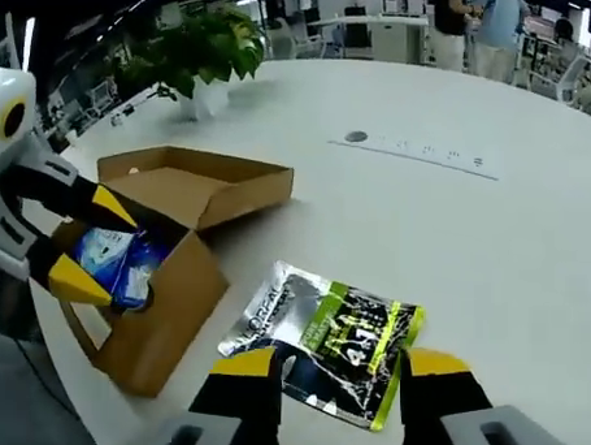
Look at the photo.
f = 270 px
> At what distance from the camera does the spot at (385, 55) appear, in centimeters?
approximately 252.7 cm
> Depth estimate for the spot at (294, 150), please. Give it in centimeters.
approximately 46.1 cm
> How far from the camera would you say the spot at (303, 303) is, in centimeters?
approximately 25.8 cm
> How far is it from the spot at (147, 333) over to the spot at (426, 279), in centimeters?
approximately 26.9 cm
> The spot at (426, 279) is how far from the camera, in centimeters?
approximately 24.7 cm
